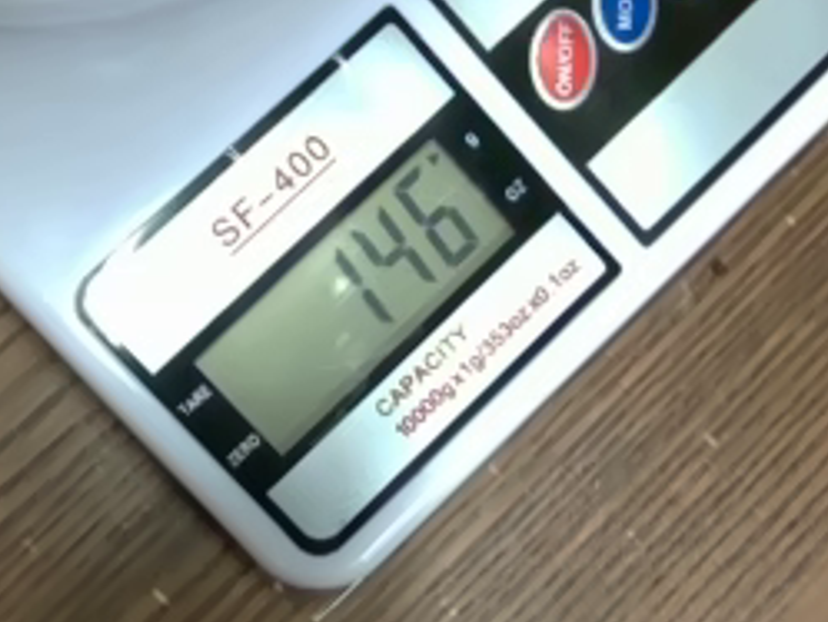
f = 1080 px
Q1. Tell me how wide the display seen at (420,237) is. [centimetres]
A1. Approximately 2.0 centimetres.

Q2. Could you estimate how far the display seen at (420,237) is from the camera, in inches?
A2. That's 6.6 inches.

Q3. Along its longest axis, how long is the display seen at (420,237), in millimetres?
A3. around 51 millimetres

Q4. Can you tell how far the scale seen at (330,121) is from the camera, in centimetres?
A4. Roughly 16.6 centimetres.

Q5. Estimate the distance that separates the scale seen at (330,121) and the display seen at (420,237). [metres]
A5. Somewhere around 0.022 metres.

